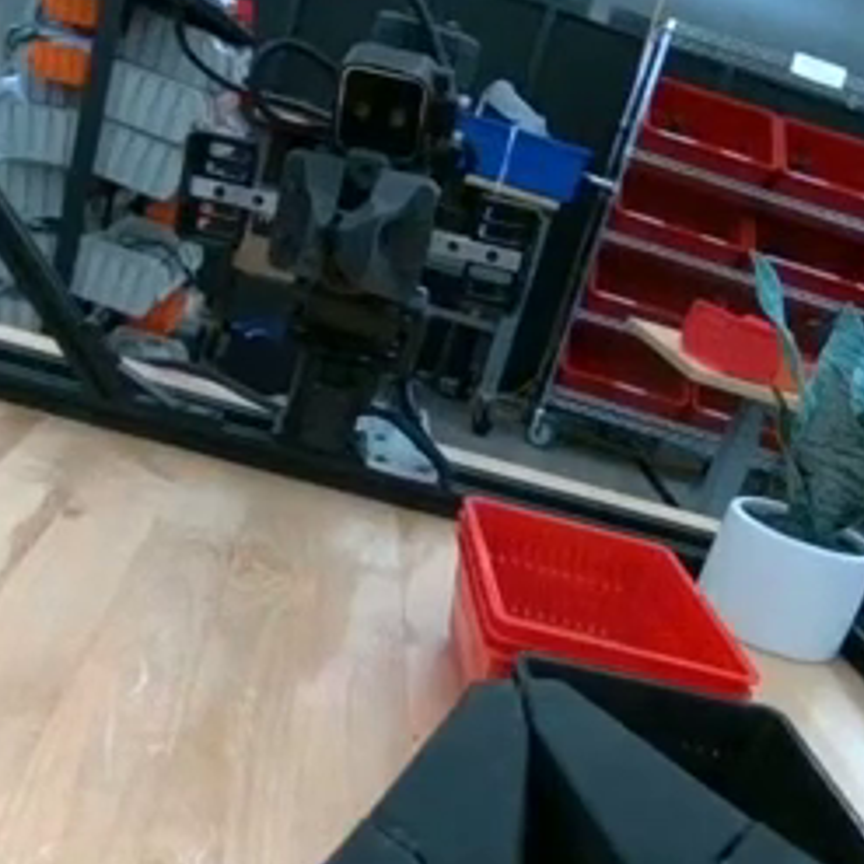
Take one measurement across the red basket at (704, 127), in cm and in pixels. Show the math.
Actual span ≈ 48.2 cm
Edge pixels: (647, 111), (783, 156)
Span in the image = sqrt((783 - 647)^2 + (156 - 111)^2) = 143 px
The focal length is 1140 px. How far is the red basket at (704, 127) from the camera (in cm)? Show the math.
Distance = focal length * actual span / span in the image = 1140 * 48.2 / 143 = 384.3 cm
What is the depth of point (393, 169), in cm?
57.1
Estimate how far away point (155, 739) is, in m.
0.42
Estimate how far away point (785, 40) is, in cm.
432.6
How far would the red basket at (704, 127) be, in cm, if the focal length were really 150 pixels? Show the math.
Distance = focal length * actual span / span in the image = 150 * 48.2 / 143 = 50.6 cm
